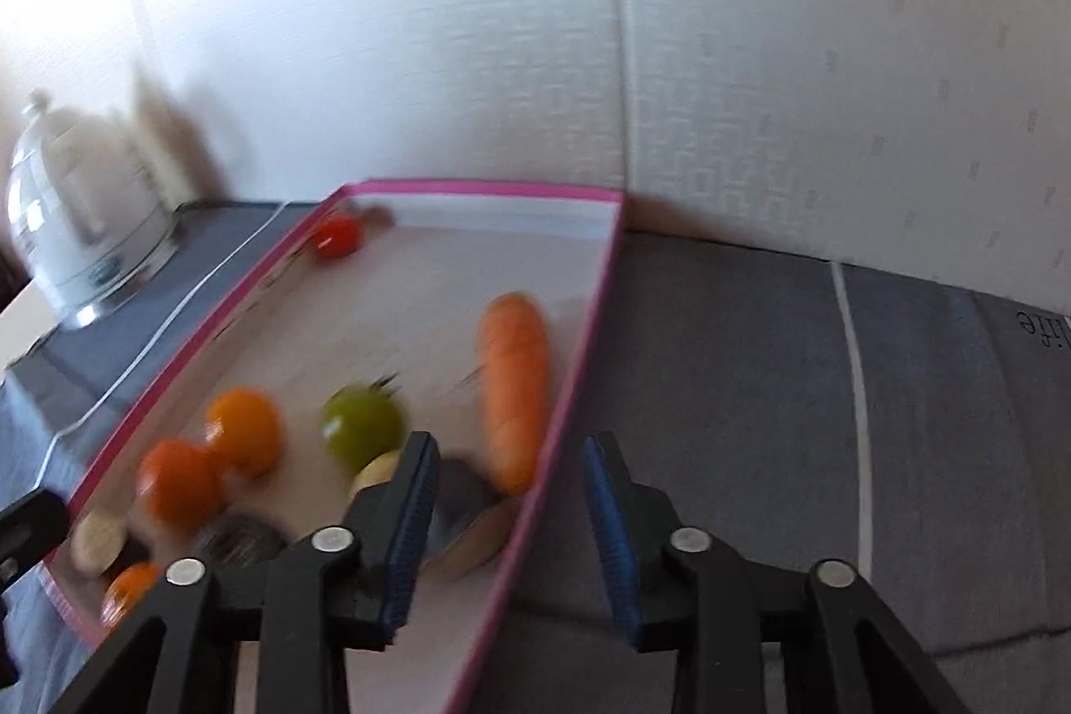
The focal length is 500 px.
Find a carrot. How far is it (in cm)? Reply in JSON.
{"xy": [509, 340], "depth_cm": 19.3}
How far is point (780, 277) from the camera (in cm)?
23.7
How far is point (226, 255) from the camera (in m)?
0.334
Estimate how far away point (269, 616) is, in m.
0.056
